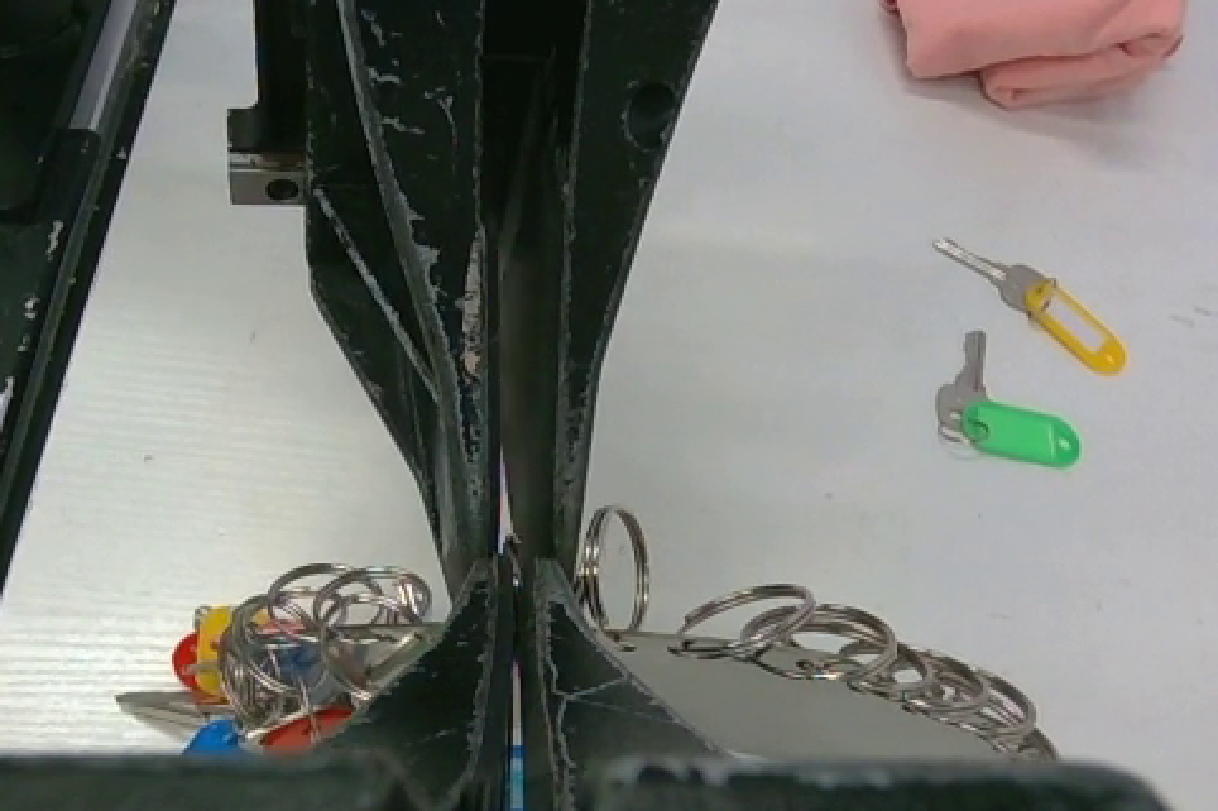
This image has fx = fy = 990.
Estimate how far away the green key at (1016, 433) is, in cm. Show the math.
True size ≈ 4.8 cm
Endpoints: (960, 420), (1079, 448)
Size in pixels = √((1079 − 960)² + (448 − 420)²) = 122 px
Distance = focal length × true size ÷ size in pixels = 990 × 4.8 ÷ 122 = 39.0 cm
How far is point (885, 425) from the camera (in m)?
0.369
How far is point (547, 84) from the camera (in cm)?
14.1
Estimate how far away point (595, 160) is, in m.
0.139
